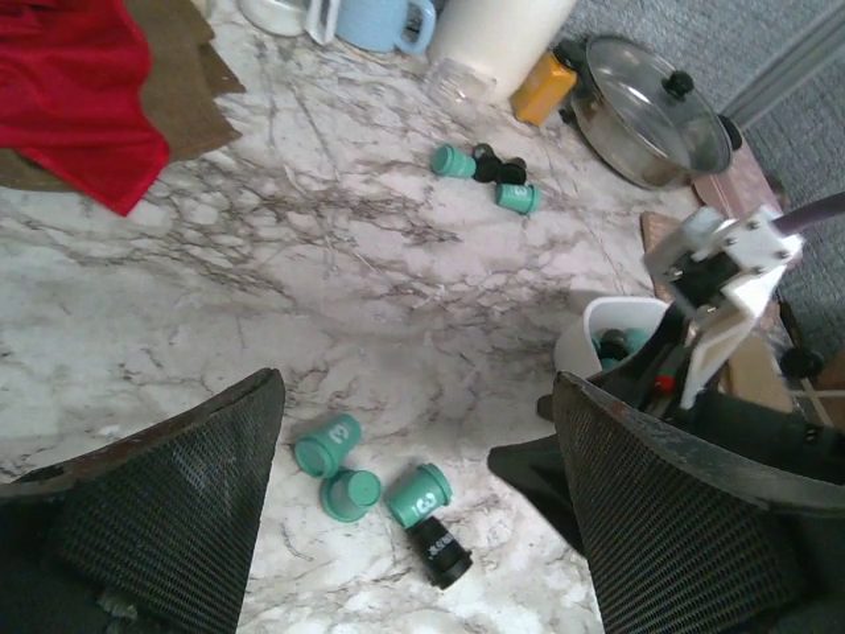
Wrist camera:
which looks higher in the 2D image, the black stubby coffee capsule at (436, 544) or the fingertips the fingertips
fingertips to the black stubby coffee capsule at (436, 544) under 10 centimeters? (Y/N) N
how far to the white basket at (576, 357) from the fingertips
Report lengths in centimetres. 36.5
